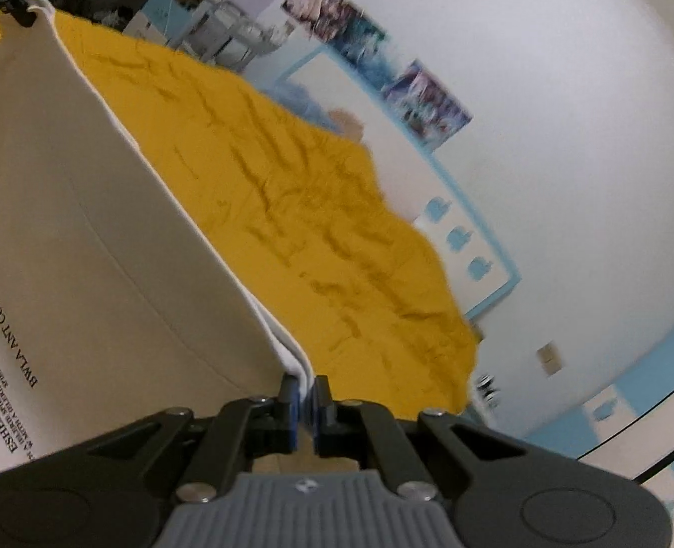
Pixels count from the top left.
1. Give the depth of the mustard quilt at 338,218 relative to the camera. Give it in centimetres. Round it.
About 123 centimetres
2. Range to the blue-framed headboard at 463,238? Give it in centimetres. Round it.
About 165 centimetres
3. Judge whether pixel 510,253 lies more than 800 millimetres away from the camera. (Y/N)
Y
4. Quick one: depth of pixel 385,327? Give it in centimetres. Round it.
About 99 centimetres
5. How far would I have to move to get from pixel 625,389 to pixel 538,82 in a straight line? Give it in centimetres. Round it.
About 153 centimetres
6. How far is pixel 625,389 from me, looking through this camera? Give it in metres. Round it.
About 1.38 metres
